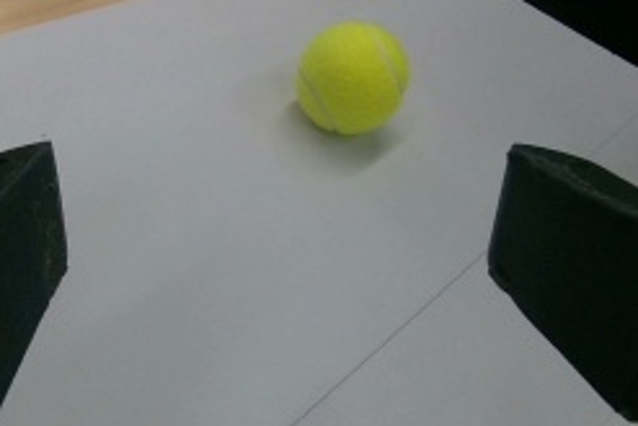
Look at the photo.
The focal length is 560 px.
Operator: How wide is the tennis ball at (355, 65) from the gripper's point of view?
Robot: 6.2 cm
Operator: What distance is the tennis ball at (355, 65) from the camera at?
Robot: 31.2 cm
